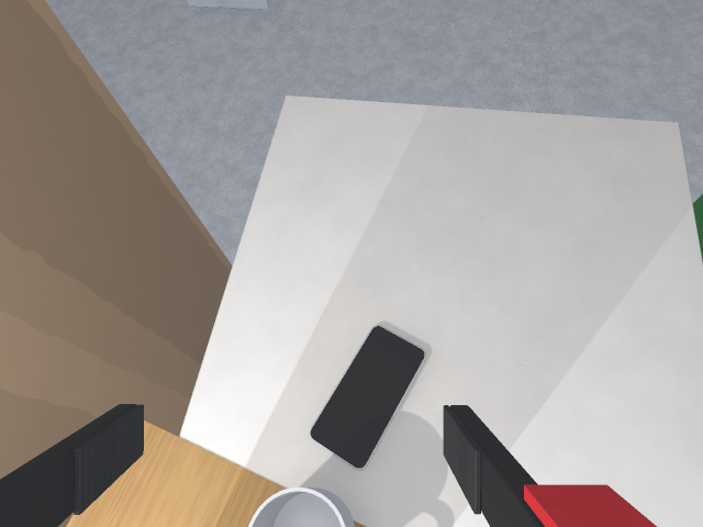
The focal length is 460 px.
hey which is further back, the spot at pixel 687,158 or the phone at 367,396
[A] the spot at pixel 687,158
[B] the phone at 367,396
A
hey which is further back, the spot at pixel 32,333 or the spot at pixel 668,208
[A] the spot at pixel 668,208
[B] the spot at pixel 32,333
B
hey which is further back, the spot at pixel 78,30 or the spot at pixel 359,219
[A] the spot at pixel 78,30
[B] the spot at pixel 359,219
A
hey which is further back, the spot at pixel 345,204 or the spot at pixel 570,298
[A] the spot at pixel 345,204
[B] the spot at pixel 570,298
A
